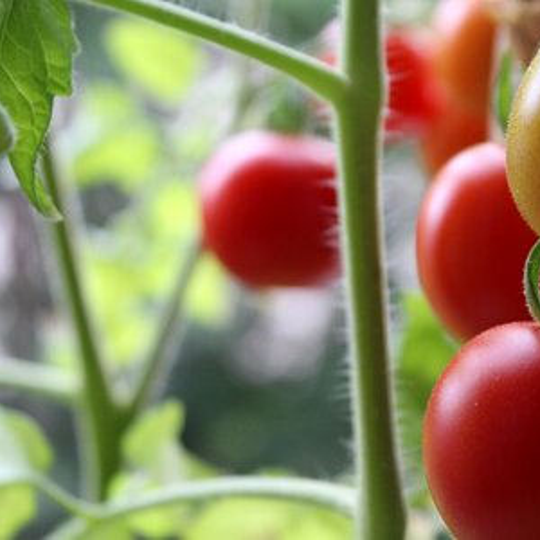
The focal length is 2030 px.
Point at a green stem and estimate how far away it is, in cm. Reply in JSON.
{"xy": [89, 351], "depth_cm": 48.5}
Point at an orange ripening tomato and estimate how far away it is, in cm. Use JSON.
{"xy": [481, 247], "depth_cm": 35.1}
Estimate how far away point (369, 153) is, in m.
0.345
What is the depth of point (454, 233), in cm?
35.2
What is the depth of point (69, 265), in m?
0.463
